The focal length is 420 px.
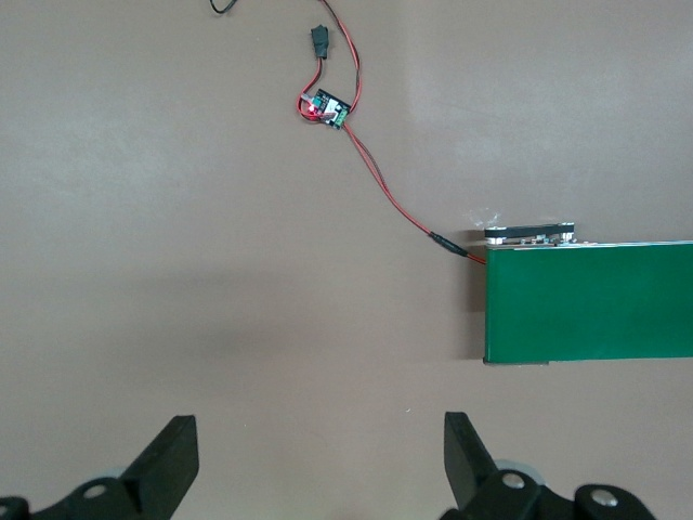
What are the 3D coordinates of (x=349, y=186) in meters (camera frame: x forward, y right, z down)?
(0.580, -0.001, -0.107)

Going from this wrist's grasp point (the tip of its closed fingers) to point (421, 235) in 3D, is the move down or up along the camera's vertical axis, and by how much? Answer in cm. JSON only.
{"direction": "up", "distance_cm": 10.3}

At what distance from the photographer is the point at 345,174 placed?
0.577 metres

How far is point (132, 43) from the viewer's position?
0.555m

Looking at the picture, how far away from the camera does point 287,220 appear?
59.0 cm

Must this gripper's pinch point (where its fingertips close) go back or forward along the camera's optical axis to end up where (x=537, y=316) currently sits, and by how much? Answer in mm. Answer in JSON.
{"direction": "forward", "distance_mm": 365}

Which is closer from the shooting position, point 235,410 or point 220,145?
point 220,145

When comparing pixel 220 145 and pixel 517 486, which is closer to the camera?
pixel 517 486

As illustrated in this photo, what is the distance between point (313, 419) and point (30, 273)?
18.65 inches

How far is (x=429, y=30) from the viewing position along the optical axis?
1.774 ft

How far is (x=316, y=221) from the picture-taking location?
0.589 meters

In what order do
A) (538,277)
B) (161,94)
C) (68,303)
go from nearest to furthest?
(538,277) < (161,94) < (68,303)

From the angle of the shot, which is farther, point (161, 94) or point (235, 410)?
point (235, 410)

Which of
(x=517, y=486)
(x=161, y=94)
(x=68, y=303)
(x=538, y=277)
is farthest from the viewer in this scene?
(x=68, y=303)

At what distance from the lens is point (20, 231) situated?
0.605 metres

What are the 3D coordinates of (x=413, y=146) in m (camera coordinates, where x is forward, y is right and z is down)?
(0.568, 0.086, -0.160)

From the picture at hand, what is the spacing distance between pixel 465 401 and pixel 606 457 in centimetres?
23.9

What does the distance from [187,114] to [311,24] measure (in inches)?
8.02

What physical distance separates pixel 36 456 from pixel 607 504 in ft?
2.763

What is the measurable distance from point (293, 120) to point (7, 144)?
40.6cm

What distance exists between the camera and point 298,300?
0.610 m

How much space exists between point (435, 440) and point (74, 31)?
0.770 metres

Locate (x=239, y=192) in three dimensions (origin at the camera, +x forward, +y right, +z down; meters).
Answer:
(0.585, -0.154, -0.101)

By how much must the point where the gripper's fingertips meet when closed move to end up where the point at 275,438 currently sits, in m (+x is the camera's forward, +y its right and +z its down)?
(0.485, -0.105, 0.207)

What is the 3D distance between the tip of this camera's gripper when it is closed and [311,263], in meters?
0.442

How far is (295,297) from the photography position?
60.9cm

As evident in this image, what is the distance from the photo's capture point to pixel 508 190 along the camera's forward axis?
573mm
